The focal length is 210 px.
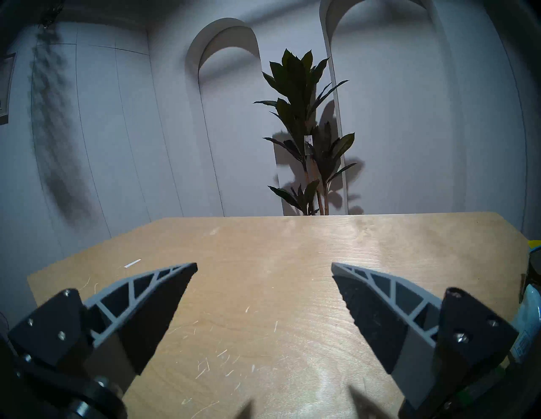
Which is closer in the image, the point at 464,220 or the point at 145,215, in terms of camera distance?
the point at 464,220

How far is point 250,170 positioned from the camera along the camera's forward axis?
6.528 ft

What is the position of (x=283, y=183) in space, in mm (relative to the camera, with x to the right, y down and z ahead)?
(141, -204, 1674)

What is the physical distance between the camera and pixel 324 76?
130.3cm

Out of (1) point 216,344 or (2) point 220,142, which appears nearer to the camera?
(1) point 216,344

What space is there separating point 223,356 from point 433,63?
1.880m

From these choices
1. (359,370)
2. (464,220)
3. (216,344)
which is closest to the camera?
(359,370)

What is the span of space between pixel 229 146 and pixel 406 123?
1.515 metres

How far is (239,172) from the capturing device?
205.4 centimetres

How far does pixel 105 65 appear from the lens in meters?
1.460

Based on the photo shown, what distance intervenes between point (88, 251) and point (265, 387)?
792 millimetres

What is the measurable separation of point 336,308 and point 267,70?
168.7 centimetres

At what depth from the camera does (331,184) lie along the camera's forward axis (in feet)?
4.916

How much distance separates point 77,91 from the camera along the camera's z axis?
4.186 feet

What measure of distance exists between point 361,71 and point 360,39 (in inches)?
9.54

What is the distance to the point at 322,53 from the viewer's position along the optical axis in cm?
126.2

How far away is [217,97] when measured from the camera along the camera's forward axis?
75.71 inches

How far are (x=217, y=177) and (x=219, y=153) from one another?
255mm

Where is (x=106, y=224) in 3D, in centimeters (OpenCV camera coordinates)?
(-132.9, 13.5, 157.3)

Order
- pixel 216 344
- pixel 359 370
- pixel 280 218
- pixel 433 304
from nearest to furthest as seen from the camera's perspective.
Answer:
pixel 433 304
pixel 359 370
pixel 216 344
pixel 280 218

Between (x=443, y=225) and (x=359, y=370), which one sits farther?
(x=443, y=225)

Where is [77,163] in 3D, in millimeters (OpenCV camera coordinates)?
(-1443, -339, 1345)

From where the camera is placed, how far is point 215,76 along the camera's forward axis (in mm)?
1864
